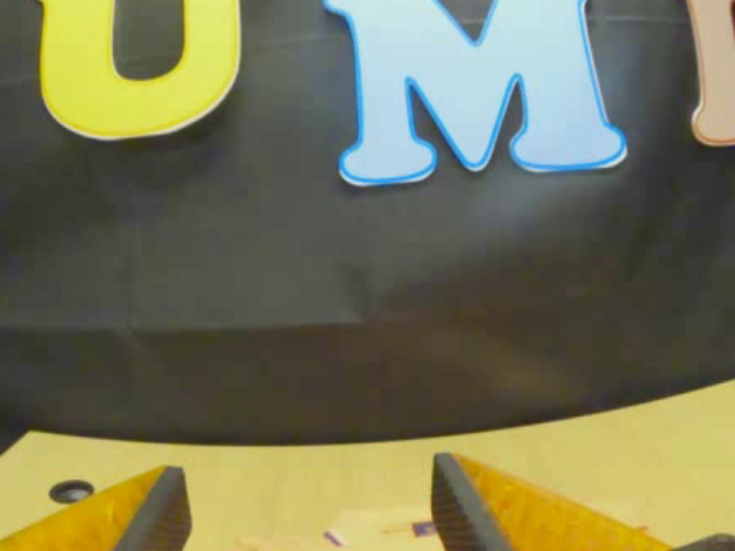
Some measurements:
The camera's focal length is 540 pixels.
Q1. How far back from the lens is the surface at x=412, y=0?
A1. Its depth is about 56.8 cm.

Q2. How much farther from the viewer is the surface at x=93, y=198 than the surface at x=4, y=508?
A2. Close to 14.4 cm.

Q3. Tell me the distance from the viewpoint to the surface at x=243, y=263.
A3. About 64.4 cm.

